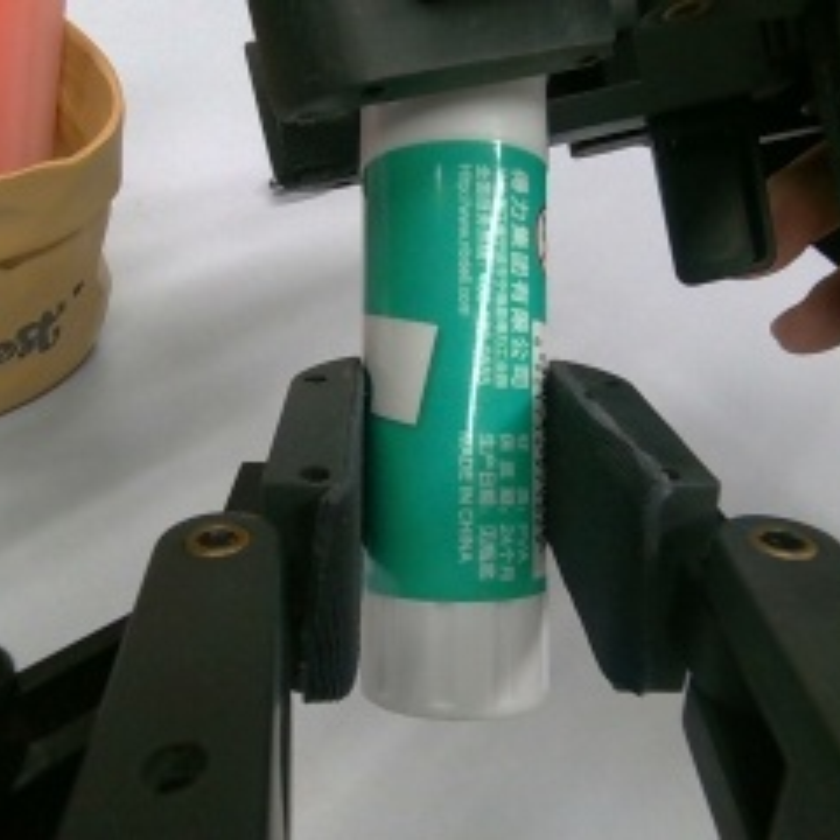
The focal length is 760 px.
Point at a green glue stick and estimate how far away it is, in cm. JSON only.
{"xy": [456, 264], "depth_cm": 8.6}
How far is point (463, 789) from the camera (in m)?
0.184
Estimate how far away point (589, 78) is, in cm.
13.4
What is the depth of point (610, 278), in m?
0.328
